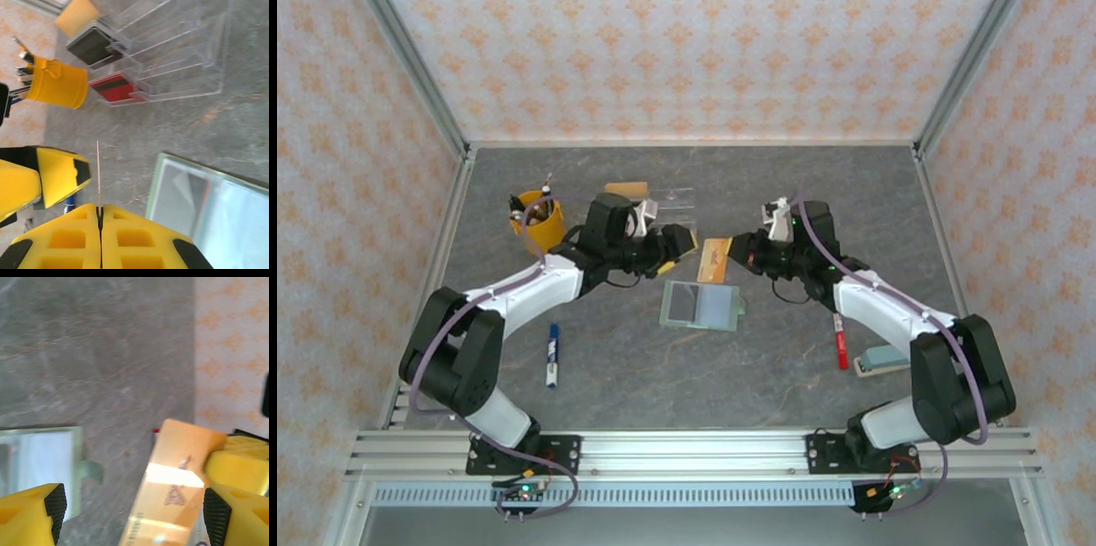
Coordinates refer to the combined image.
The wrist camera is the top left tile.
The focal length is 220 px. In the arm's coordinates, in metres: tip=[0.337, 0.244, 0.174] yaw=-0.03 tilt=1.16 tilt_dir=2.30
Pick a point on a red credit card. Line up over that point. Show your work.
Red credit card: at (114, 88)
Spot straight below the gripper: (266, 204)
Error right in the image ≈ -0.153 m
Error up in the image ≈ 0.156 m
Image right, in the arm's axes = (cos(yaw), sin(yaw)) = (cos(-0.03), sin(-0.03)) = (1.000, -0.030)
Image up, in the arm's axes = (-sin(yaw), cos(yaw)) = (0.030, 1.000)
Move = error right * image right + error up * image up = -0.153 * (1.000, -0.030) + 0.156 * (0.030, 1.000) = (-0.148, 0.161) m
New position = tip + move = (0.337, 0.244) + (-0.148, 0.161) = (0.189, 0.405) m
Distance to move = sqrt((-0.148)^2 + 0.161^2) = 0.219 m
Already lined up (within 0.02 m)? 0.219 >= 0.02, so no
